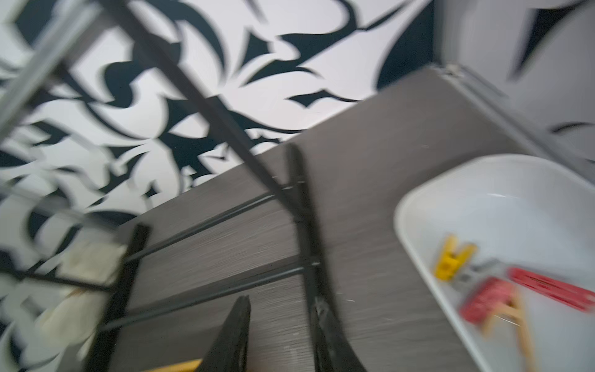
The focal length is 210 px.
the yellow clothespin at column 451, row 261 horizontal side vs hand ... right
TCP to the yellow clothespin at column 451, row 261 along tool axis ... 12.7 cm
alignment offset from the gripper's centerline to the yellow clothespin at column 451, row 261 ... 19.8 cm right, then 9.9 cm down
